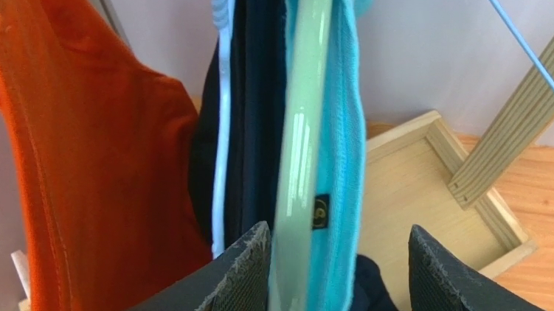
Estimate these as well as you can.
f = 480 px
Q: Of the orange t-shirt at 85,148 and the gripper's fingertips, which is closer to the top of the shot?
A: the orange t-shirt at 85,148
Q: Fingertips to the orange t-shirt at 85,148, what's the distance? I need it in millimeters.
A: 235 mm
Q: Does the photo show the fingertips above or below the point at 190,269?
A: above
